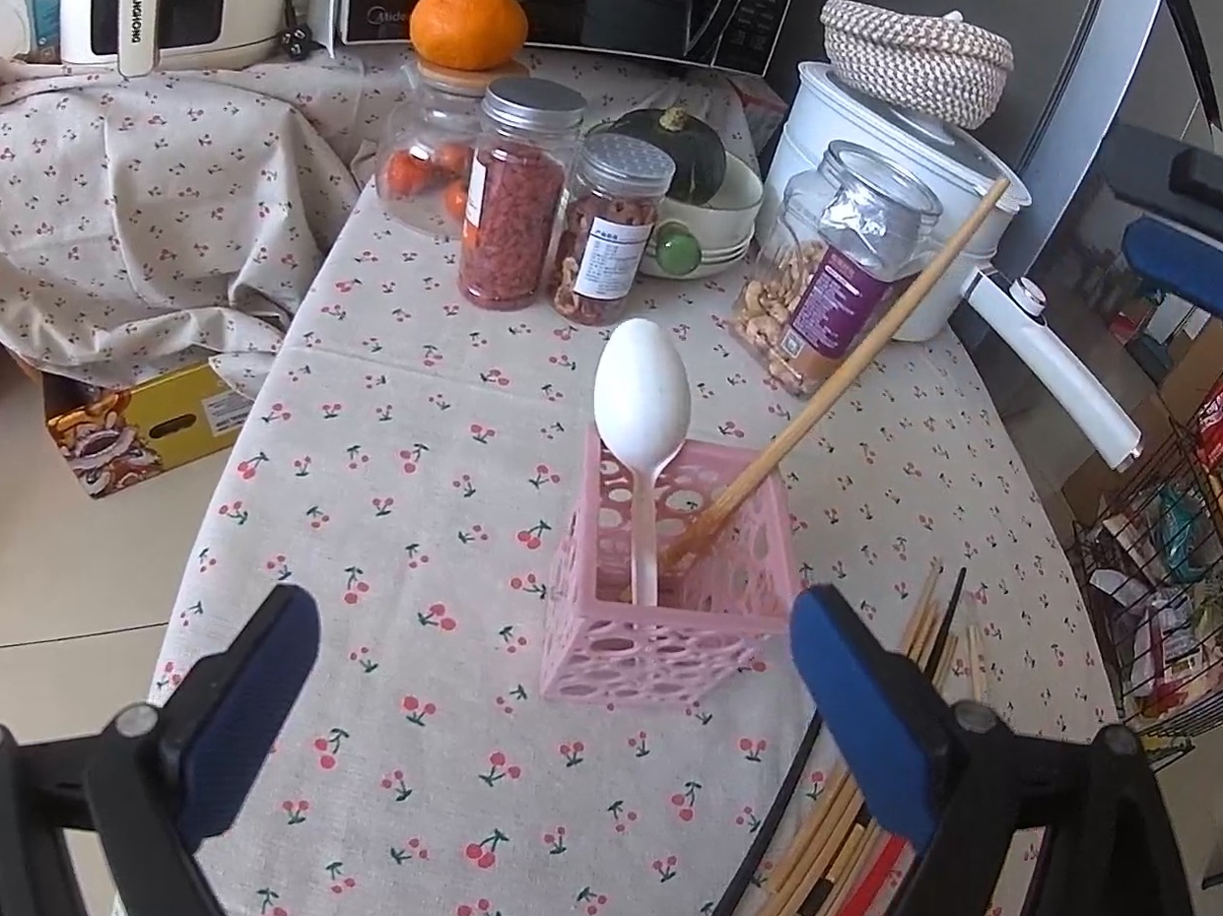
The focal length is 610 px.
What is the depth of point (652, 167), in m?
0.332
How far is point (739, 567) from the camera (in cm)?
22.3
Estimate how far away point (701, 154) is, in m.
0.414
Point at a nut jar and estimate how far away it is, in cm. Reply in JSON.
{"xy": [526, 148], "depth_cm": 31.2}
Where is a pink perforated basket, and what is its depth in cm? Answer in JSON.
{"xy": [652, 650], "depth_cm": 19.8}
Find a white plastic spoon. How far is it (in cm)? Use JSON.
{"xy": [641, 379], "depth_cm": 20.6}
